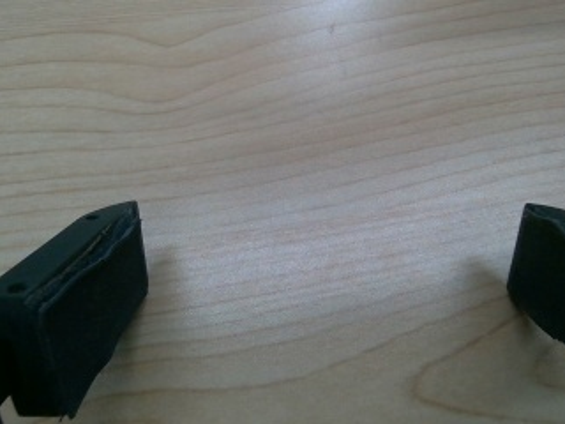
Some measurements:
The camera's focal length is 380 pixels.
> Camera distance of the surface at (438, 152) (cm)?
11.3 centimetres
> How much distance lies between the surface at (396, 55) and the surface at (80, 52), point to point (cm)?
11.0 centimetres
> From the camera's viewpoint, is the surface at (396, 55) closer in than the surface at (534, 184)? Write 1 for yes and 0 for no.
0
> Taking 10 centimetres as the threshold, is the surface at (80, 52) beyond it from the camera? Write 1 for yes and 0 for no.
1
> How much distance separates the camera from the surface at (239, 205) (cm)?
10.7 centimetres
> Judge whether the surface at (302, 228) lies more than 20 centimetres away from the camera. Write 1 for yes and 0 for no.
0
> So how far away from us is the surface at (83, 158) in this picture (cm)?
11.5 centimetres
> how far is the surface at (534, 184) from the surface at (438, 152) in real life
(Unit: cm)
2.8 centimetres
